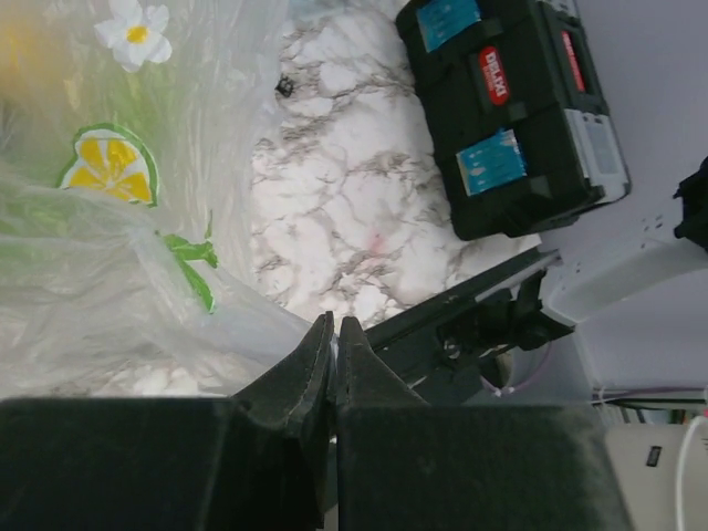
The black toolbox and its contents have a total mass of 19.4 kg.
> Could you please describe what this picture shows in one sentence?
A dark gripper is held over a white marble-patterned surface, with a clear plastic sheet or bag printed with a lemon slice and a flower on the left and a black toolbox with blue tape on it at the upper right.
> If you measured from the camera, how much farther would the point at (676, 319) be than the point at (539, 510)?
69.8 cm
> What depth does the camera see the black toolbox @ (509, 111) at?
56.3 cm
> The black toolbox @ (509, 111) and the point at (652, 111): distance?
30.5 cm
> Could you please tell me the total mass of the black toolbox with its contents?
19.4 kg
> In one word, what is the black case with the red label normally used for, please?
Storage
